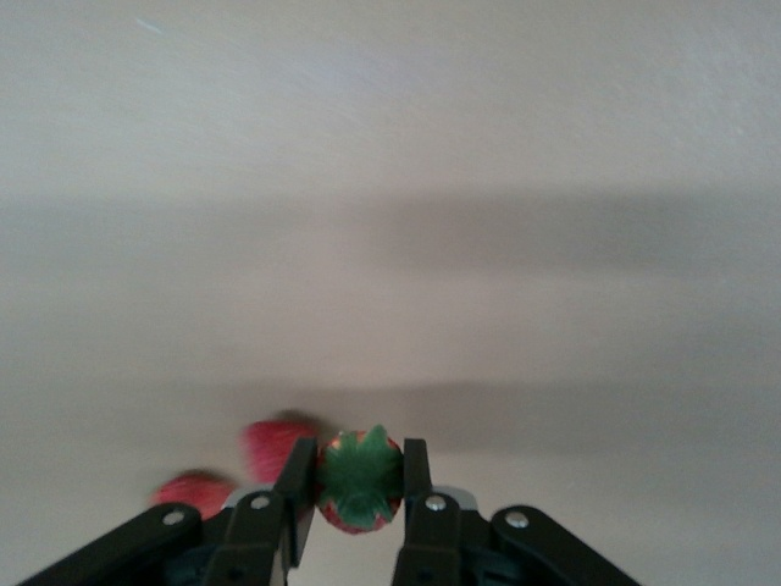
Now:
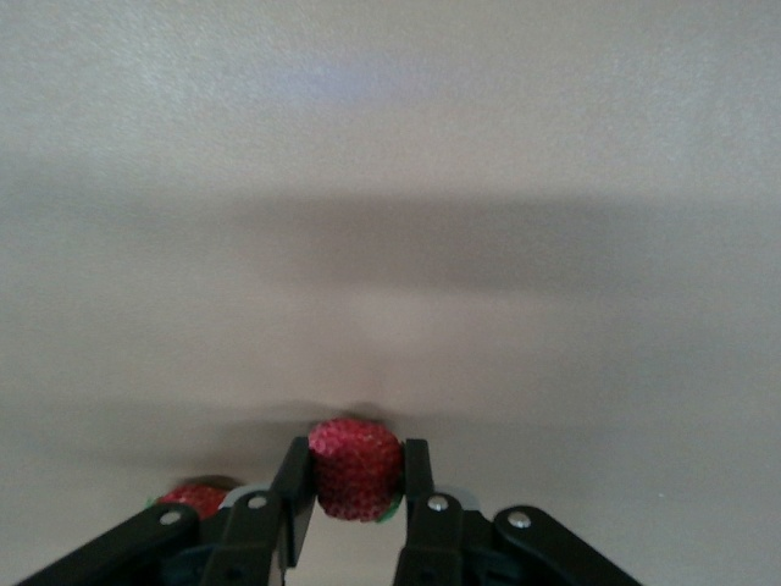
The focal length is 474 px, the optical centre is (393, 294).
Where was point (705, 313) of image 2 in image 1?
[574, 328]
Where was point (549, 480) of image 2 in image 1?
[460, 473]
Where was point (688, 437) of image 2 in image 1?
[579, 435]
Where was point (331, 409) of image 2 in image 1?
[273, 416]
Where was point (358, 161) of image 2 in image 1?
[267, 227]
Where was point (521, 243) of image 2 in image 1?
[403, 280]
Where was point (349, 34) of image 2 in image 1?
[248, 135]
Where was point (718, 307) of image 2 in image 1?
[584, 322]
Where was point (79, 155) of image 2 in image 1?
[74, 238]
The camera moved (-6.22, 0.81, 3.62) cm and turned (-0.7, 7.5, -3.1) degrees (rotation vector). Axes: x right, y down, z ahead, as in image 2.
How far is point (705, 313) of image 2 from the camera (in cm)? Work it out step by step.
Same point in image 1: (574, 328)
Lens distortion: small
With the camera's turn undone = (574, 328) rotated by (0.7, -7.5, 3.1) degrees = (504, 329)
Disparity in x = 504 - 705 = -201 px
Pixels from centre = 504 - 393 = 111 px
Depth = (focal length · move right - pixels from centre · move ahead) / disparity = (474 · (-6.22) - 111 · 3.62) / (-201) = (-2948.28 - 401.82) / (-201) = -3350.1 / (-201) = 16.7 cm
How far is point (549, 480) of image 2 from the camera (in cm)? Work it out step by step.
Same point in image 1: (460, 473)
Lens distortion: small
With the camera's turn undone = (460, 473) rotated by (0.7, -7.5, 3.1) degrees = (388, 467)
Disparity in x = 388 - 549 = -161 px
Pixels from centre = 388 - 393 = -5 px
Depth = (focal length · move right - pixels from centre · move ahead) / disparity = (474 · (-6.22) - (-5) · 3.62) / (-161) = (-2948.28 - (-18.1)) / (-161) = -2930.18 / (-161) = 18.2 cm
